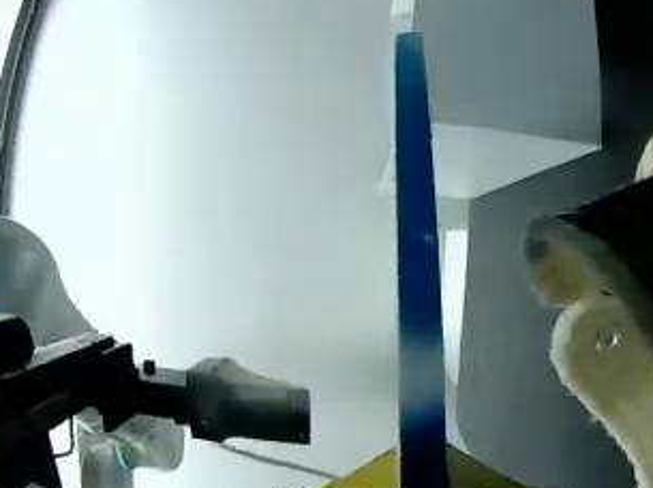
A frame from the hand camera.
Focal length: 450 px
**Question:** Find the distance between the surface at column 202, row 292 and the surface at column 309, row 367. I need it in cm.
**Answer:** approx 45.2 centimeters

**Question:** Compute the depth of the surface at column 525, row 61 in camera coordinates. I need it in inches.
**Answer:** It's about 10.7 inches away.

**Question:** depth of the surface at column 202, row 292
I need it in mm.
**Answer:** Roughly 1534 millimeters from the viewpoint.

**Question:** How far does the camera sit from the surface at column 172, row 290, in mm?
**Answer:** I'd say 1544 millimeters.

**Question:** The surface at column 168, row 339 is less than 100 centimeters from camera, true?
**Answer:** no

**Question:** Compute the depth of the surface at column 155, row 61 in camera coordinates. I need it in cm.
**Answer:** 154.7 centimeters.

